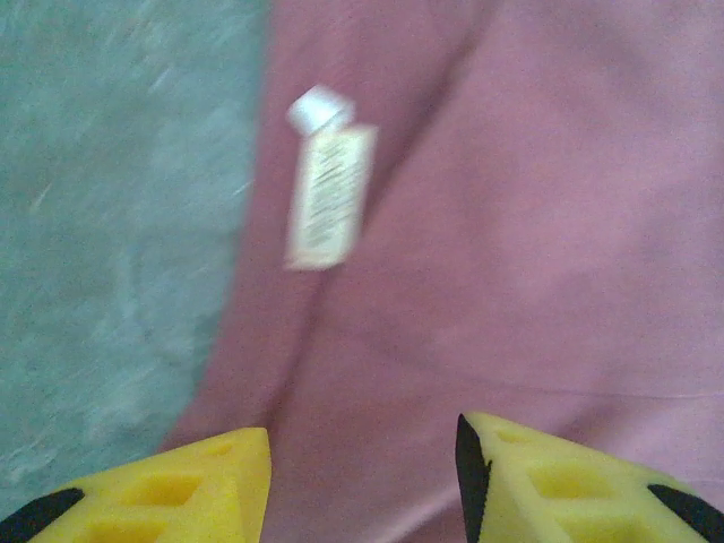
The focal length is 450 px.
[request] When the wrist drifts left in the image from above the maroon tee, is it going toward or away from the small white tag at (319, 110)?
[reply] Toward.
[request] Suppose a toss meant for the maroon tee hit the small white tag at (319, 110) instead. Did it go wide to the right or left of the target, as seen by the camera?
[reply] Left.
[request] A scanner reads this picture one horizontal line at a time, beginning with the top line. Which of the small white tag at (319, 110) or the maroon tee does it reach first?
[reply] The small white tag.
